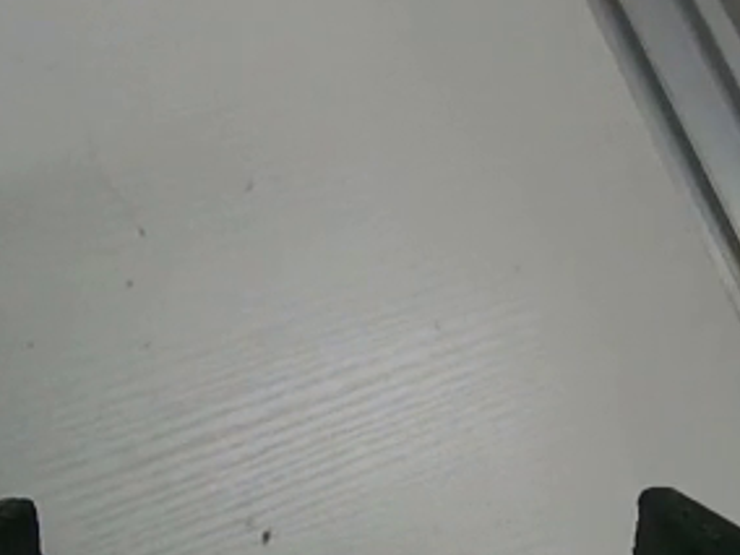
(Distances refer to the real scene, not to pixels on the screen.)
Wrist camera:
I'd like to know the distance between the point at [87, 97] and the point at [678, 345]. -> 208 millimeters
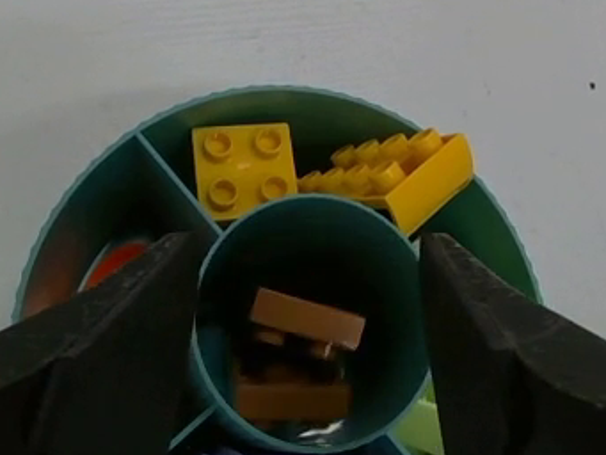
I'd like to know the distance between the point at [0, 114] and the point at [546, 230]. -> 247 millimeters
